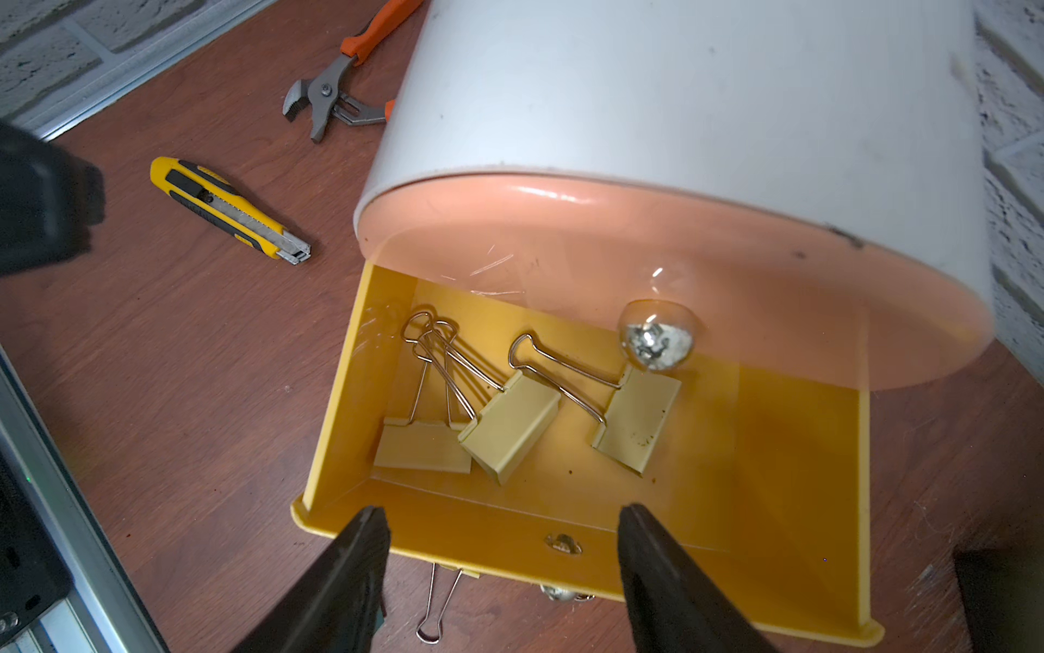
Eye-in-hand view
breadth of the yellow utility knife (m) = 0.03
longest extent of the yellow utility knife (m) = 0.15
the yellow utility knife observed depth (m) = 0.31
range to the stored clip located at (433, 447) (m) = 0.27
